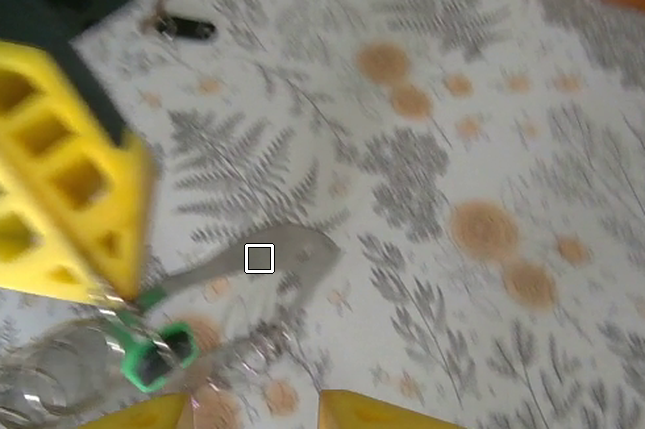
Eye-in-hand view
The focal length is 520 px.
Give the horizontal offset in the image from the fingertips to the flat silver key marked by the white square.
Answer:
0.6 cm to the right.
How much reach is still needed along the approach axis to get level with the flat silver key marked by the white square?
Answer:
20.6 cm.
